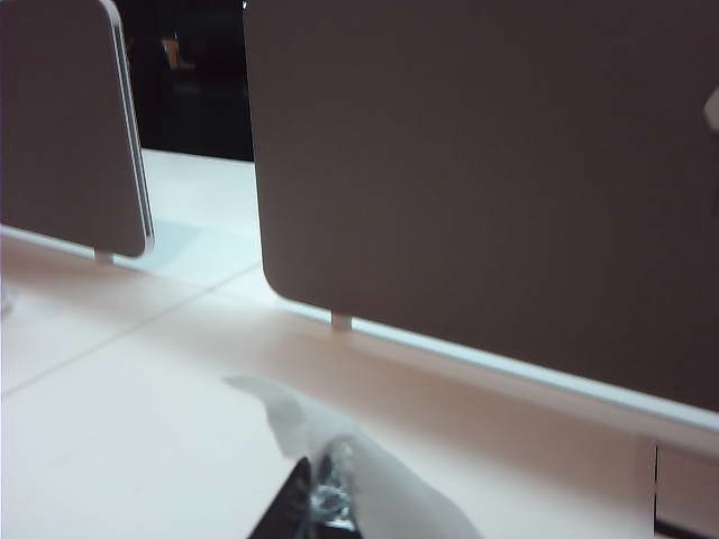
Q1. Does the camera see the brown-grey partition panel near (482, 168) at a greater distance than the spot at pixel (172, 219)? Answer yes or no.
A1. No

Q2. Roughly how far is the spot at pixel (525, 257) from the spot at pixel (471, 194) in the actual scene (m)? Number only.
A2. 0.070

